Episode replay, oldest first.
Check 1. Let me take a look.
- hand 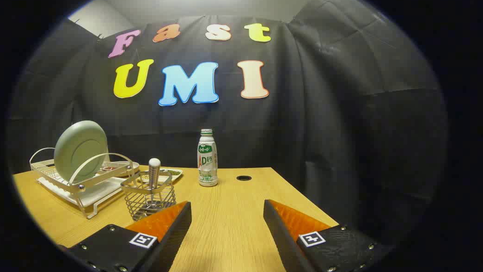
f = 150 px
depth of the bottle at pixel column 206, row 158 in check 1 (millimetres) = 427
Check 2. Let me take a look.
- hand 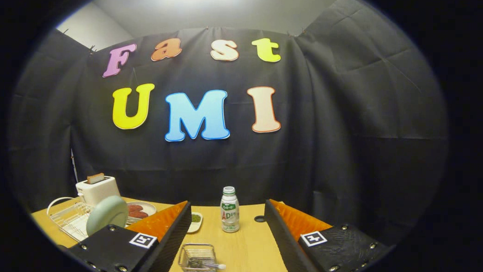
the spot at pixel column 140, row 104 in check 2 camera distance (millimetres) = 706
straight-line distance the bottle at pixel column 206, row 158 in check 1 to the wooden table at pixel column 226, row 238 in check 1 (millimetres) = 279
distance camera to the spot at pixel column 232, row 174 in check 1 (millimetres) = 580
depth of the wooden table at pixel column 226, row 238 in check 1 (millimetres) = 182
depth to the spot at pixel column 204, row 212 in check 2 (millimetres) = 563
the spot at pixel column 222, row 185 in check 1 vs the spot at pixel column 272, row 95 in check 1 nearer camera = spot at pixel column 222, row 185 in check 1
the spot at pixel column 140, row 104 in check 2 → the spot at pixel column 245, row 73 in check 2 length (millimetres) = 637
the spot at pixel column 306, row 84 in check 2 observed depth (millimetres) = 801
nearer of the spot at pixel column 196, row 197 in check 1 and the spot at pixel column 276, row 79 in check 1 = spot at pixel column 196, row 197 in check 1
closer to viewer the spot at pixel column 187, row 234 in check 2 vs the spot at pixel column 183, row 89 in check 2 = spot at pixel column 187, row 234 in check 2
